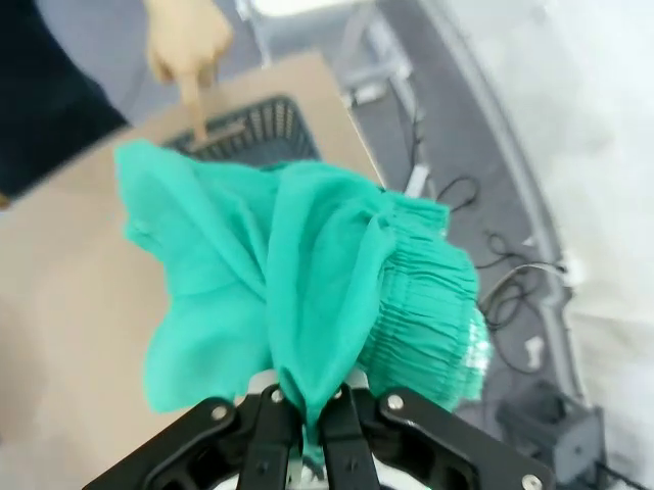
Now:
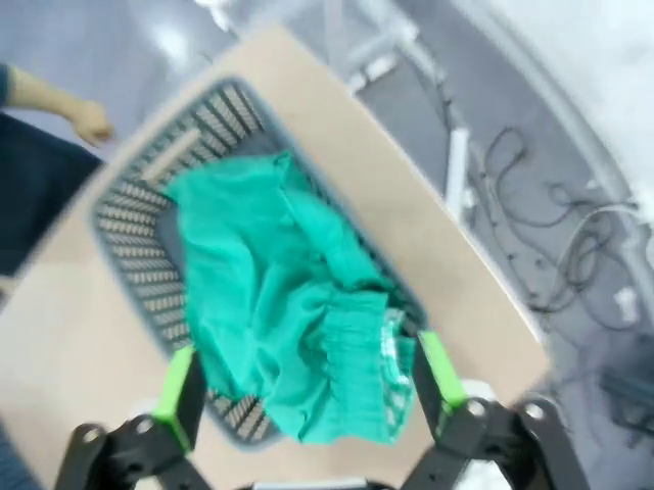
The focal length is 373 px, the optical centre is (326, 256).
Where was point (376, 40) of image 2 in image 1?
[374, 69]
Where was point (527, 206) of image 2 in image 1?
[464, 247]
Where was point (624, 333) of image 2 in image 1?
[527, 376]
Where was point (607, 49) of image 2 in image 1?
[574, 131]
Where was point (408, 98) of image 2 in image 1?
[385, 127]
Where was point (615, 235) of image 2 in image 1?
[539, 290]
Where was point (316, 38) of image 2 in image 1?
[320, 50]
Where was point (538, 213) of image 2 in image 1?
[472, 255]
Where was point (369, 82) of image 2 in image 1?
[355, 104]
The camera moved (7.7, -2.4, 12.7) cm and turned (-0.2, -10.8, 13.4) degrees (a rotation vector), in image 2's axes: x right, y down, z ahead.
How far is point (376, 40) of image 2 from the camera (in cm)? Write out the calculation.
In image 1: (374, 69)
Lens distortion: too large to triangulate
Estimated depth ≈ 118.9 cm
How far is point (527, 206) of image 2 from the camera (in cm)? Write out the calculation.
In image 1: (464, 247)
Lens distortion: too large to triangulate
Estimated depth ≈ 126.0 cm
